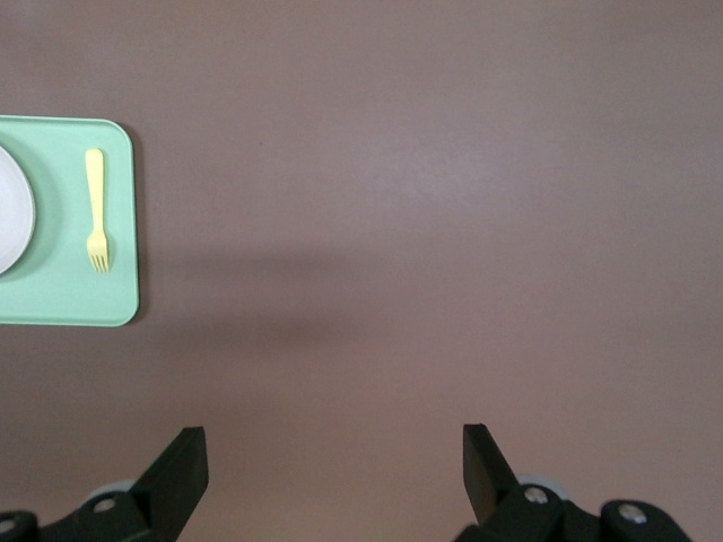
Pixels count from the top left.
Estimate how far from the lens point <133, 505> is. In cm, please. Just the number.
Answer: 10.4
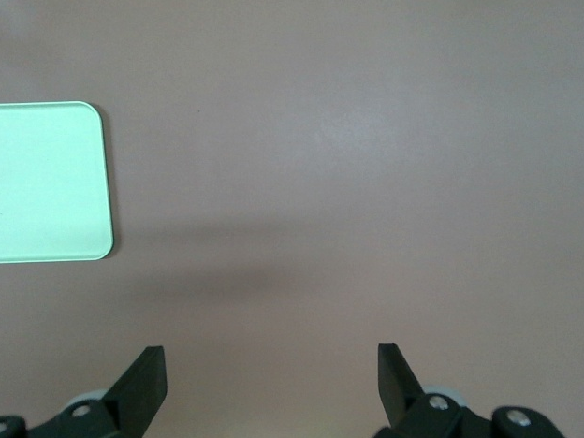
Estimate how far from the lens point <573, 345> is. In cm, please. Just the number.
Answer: 64.4
